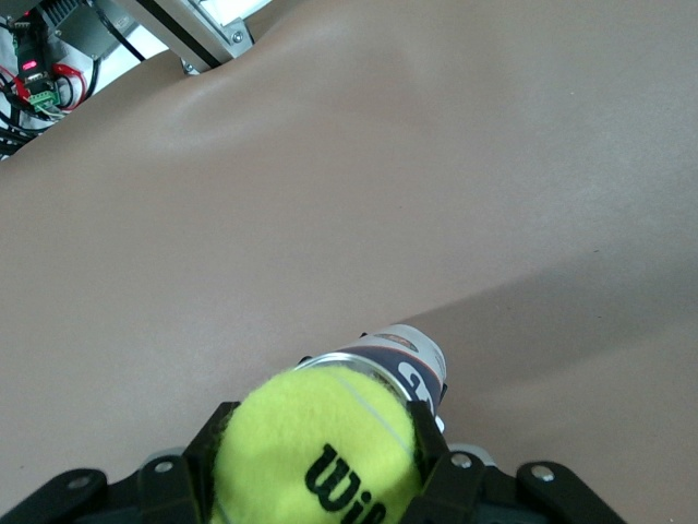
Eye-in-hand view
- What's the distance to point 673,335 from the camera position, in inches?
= 13.1
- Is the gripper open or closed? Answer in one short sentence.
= The gripper is partly open, with its fingers on either side of a ball.
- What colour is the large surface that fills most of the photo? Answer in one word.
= Beige
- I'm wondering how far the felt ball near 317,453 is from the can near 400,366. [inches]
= 3.2
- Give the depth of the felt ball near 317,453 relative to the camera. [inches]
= 4.3
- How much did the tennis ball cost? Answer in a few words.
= Can't tell from the photo.
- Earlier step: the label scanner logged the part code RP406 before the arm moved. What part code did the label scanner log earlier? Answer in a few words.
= Part code RP406
